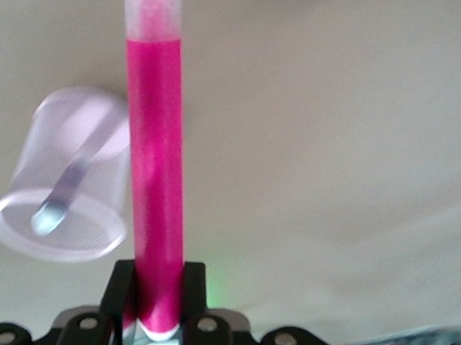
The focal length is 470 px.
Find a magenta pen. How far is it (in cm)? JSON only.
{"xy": [153, 120], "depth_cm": 12.9}
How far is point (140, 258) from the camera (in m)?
0.143
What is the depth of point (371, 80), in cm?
32.8
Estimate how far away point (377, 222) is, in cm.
47.1
